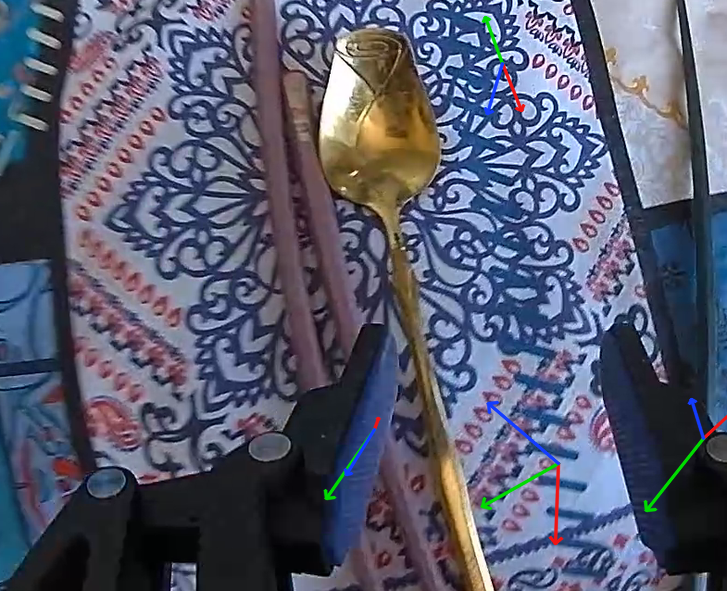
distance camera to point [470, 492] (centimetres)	14.8
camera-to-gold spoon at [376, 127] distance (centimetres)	14.0
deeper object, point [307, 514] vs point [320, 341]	point [320, 341]
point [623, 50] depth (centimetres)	16.1
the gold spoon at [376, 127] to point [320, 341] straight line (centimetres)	5.7
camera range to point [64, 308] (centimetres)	14.8
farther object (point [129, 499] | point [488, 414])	point [488, 414]
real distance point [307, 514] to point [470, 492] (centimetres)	8.2
